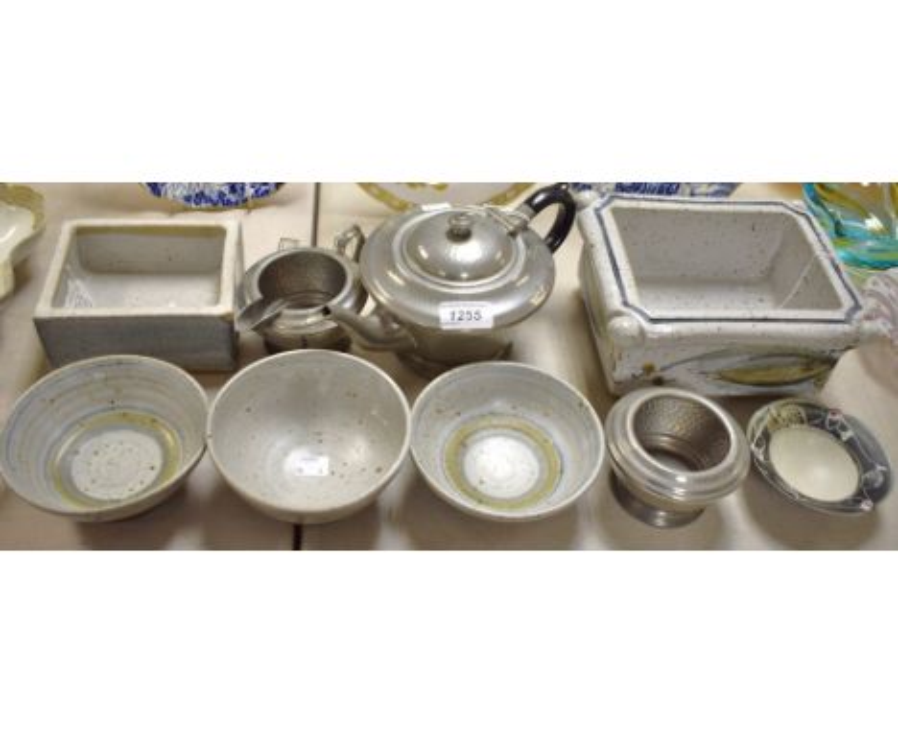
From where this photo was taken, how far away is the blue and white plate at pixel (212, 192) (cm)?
110.5 cm
